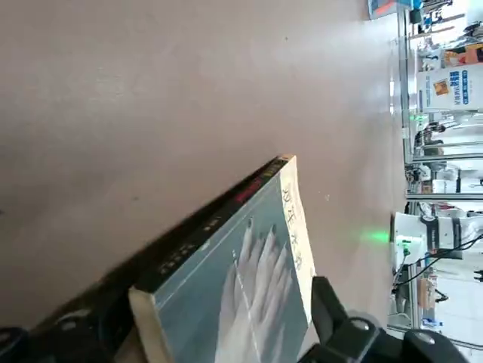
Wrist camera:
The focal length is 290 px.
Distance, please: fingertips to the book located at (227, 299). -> 0.6 inches
